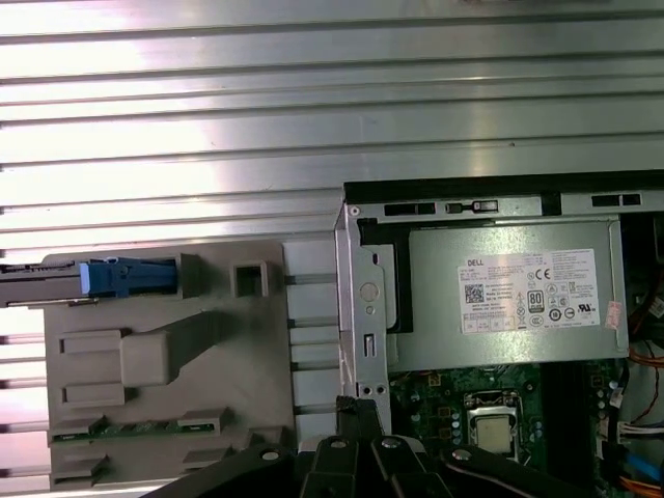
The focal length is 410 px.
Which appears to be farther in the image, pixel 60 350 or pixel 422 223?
pixel 60 350

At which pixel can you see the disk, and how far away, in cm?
[126, 278], 25.1 cm

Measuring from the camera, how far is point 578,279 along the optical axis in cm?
22.4

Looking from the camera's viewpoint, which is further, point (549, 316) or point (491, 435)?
point (491, 435)

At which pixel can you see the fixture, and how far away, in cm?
[209, 363], 36.9 cm

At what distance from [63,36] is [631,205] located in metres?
0.48

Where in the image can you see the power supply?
(508,301)

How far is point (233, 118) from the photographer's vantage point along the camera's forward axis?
38.2 cm

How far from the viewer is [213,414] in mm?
352

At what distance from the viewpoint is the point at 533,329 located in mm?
223

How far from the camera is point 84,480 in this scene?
339 mm

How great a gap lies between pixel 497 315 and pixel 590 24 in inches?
13.73

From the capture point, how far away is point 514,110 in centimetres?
39.0

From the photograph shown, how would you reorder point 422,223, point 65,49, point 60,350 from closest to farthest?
point 422,223
point 60,350
point 65,49

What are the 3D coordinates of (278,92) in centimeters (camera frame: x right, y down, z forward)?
(-5.1, -15.2, 38.4)

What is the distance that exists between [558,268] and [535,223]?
28 mm

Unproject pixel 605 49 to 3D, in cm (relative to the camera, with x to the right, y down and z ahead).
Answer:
(26.5, -19.9, 39.4)

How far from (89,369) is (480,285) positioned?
338 millimetres

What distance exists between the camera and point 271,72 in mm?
385

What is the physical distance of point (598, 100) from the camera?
1.288 ft
